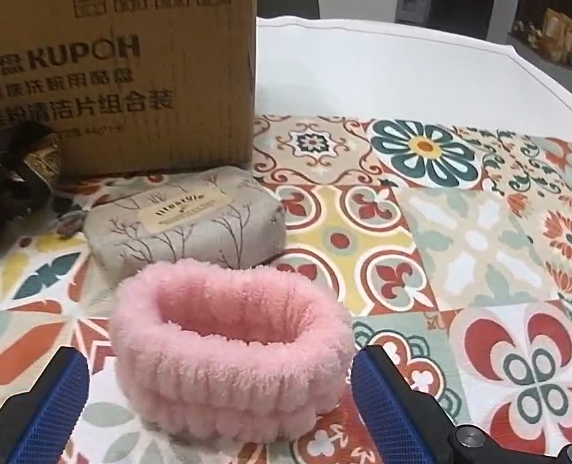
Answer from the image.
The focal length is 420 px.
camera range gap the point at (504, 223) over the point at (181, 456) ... 0.118 m.
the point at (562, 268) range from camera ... 0.235 m.
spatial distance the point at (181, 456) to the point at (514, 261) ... 0.216 m.
